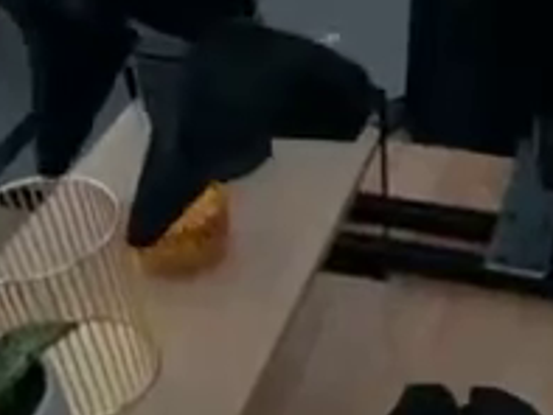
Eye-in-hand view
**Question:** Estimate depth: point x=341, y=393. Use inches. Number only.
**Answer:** 25.8

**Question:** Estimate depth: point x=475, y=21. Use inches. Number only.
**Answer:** 34.8

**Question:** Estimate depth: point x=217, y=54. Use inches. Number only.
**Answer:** 12.4

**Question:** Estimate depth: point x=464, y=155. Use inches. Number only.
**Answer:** 33.9

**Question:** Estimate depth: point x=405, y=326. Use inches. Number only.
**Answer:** 27.6

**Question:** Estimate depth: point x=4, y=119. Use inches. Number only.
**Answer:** 95.3

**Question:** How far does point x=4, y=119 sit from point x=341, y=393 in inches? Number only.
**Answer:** 76.6

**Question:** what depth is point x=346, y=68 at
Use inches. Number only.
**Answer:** 12.7

